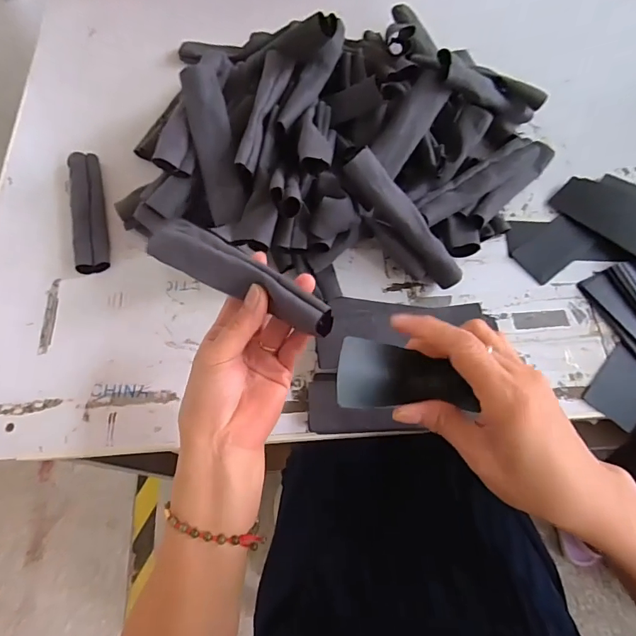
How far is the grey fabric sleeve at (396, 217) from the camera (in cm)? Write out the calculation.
Edge pixels: (350, 159), (453, 286)
Real size ≈ 15.1 cm
Size in pixels = √((453 − 350)² + (286 − 159)²) = 164 px
Focal length ≈ 440 px
Depth = focal length × real size ÷ size in pixels = 440 × 15.1 ÷ 164 = 40.5 cm
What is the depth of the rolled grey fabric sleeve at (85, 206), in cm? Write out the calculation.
Edge pixels: (84, 153), (92, 273)
Real size ≈ 13.1 cm
Size in pixels = √((92 − 84)² + (273 − 153)²) = 120 px
Depth = focal length × real size ÷ size in pixels = 440 × 13.1 ÷ 120 = 48.0 cm
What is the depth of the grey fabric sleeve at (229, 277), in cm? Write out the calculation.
Edge pixels: (153, 231), (332, 320)
Real size ≈ 14.0 cm
Size in pixels = √((332 − 153)² + (320 − 231)²) = 200 px
Depth = focal length × real size ÷ size in pixels = 440 × 14.0 ÷ 200 = 30.8 cm
